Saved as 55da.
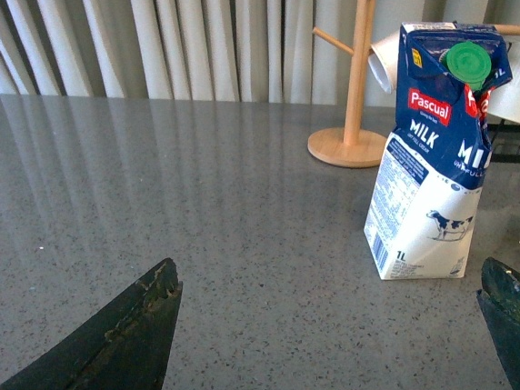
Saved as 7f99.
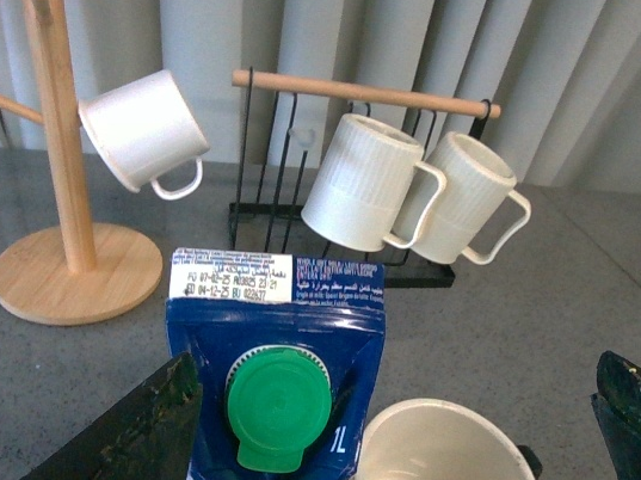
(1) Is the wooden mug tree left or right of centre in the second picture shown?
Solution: Left
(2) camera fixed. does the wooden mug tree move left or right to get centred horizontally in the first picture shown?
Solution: Left
